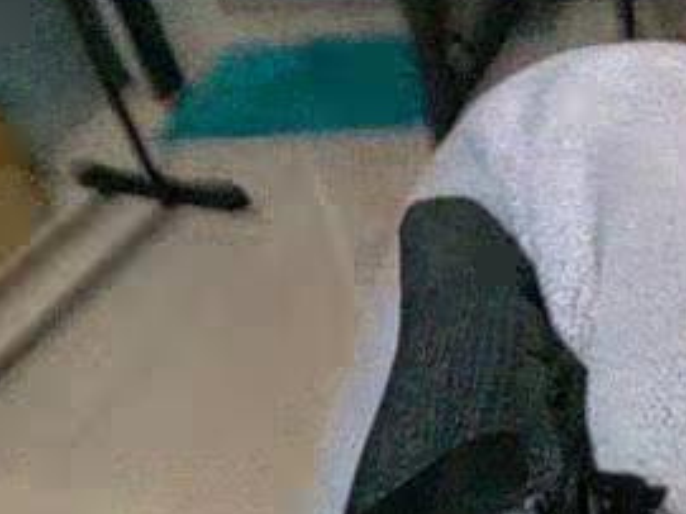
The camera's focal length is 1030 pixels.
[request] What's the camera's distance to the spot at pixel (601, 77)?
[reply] 3 inches
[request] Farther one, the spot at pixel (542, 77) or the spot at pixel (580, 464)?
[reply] the spot at pixel (542, 77)
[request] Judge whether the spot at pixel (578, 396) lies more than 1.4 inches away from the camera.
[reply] yes
